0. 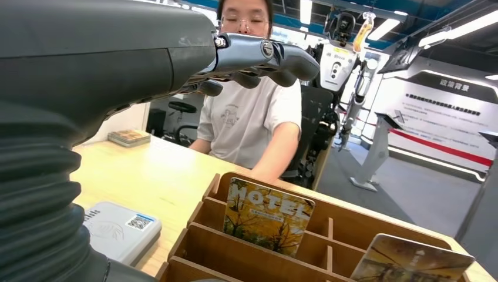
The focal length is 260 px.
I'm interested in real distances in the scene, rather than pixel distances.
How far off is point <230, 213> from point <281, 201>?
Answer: 3.7 cm
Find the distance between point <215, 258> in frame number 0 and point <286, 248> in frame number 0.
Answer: 4.9 cm
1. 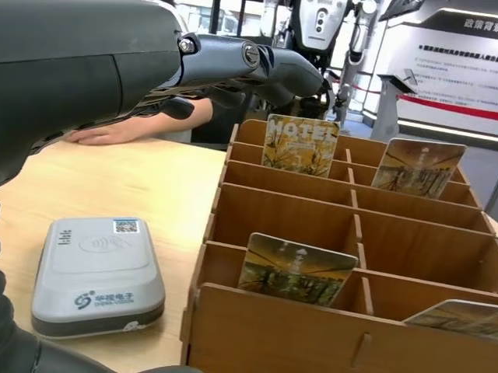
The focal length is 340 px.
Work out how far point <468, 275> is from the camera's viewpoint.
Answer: 22.2 cm
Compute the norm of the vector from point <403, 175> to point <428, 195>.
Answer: 2.6 cm
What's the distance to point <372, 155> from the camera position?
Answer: 26.8 cm
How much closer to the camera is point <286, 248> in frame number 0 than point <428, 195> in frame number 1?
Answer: 5.9 cm
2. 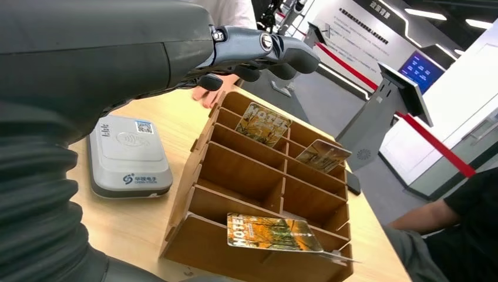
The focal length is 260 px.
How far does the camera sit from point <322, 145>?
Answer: 32.7 cm
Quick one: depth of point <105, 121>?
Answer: 30.8 cm
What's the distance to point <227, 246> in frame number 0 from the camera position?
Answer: 16.9 cm
